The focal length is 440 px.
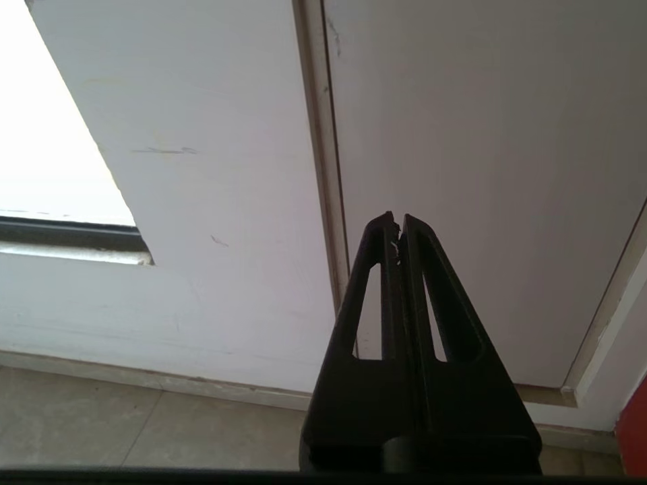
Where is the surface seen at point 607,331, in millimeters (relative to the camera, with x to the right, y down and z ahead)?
(560, 176, 824)

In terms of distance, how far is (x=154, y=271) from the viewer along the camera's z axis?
1.007 metres

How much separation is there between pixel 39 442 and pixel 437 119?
136.4 centimetres

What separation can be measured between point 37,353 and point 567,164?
1.518 metres

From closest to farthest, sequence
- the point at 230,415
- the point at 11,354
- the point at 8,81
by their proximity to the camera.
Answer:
the point at 8,81 → the point at 230,415 → the point at 11,354

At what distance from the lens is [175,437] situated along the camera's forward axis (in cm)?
123.7

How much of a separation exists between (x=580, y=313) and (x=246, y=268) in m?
0.683

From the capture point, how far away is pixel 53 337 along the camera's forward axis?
130.9 centimetres

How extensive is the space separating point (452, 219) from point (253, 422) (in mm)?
827

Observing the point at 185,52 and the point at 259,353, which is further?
the point at 259,353

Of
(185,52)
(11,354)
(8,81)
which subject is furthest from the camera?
(11,354)

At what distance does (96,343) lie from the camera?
1.279 m

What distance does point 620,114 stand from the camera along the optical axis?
0.591 m

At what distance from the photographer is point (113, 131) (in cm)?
78.2

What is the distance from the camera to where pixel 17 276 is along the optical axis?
45.04 inches

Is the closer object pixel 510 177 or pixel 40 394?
pixel 510 177

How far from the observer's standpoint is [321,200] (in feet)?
2.580

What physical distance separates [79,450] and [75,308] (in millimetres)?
406

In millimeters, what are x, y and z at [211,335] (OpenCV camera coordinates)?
(-277, 232, 1125)

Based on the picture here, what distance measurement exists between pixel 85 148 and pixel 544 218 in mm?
874

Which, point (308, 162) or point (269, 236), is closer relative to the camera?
point (308, 162)

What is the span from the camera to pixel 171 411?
1294mm

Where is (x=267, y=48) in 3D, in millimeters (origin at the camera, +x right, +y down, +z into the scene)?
(-78, -273, 632)
